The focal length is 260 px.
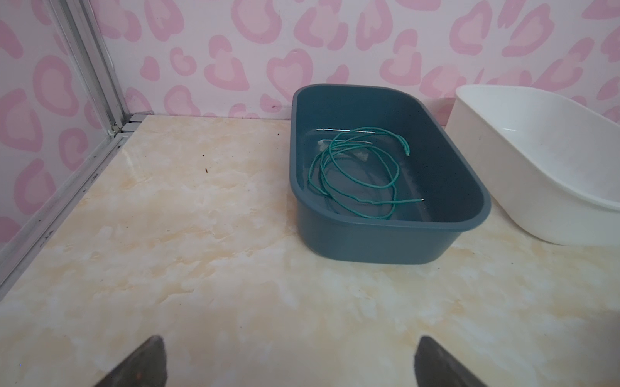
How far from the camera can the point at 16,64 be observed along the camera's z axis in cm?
27.0

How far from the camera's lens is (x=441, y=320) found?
212 mm

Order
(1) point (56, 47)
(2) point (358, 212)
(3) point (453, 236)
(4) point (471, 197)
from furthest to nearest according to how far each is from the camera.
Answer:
(1) point (56, 47) → (2) point (358, 212) → (4) point (471, 197) → (3) point (453, 236)

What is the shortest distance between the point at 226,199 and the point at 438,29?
381 mm

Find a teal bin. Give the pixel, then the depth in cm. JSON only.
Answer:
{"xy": [367, 243], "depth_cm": 21.0}

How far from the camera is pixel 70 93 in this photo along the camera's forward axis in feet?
1.13

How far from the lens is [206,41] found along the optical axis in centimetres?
38.2

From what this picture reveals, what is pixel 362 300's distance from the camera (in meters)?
0.22

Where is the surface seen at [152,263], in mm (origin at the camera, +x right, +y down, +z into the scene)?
(-140, 59, 216)

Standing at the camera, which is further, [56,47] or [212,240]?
[56,47]

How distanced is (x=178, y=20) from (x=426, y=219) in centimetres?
41.0

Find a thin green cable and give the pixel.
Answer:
(391,203)

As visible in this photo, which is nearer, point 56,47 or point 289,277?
point 289,277

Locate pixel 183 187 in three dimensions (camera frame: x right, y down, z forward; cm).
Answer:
(-14.7, -0.6, 28.7)

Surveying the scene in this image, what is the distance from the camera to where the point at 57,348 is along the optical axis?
162mm

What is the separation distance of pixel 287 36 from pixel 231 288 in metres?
0.34

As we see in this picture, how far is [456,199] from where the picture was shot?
254 mm

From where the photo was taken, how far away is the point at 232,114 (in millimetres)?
450

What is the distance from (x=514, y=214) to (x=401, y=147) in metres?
0.14
